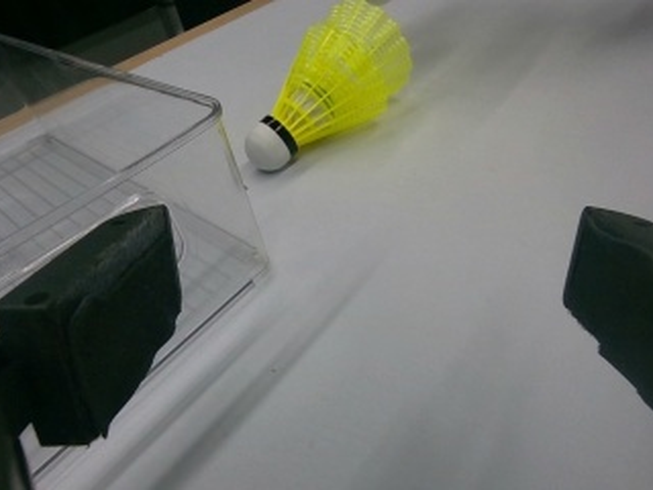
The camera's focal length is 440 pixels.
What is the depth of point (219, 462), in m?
0.141
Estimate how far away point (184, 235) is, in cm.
15.3
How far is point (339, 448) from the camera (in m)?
0.139
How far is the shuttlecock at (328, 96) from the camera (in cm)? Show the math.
Physical size ≈ 4.8 cm
Edge pixels: (295, 63), (355, 124)
Size in pixels = √((355 − 295)² + (124 − 63)²) = 86 px
Depth = focal length × physical size / size in pixels = 440 × 4.8 / 86 = 24.6 cm
